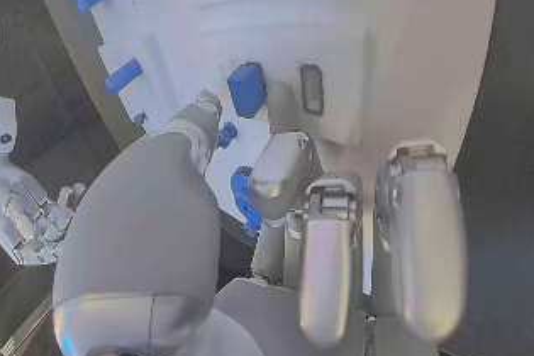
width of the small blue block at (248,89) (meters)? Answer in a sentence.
The breadth of the small blue block at (248,89) is about 0.019 metres.
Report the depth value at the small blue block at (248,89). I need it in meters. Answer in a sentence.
As far as I can tell, the small blue block at (248,89) is 0.122 metres from the camera.
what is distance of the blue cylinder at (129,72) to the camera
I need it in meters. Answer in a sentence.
The picture puts the blue cylinder at (129,72) at a depth of 0.205 metres.
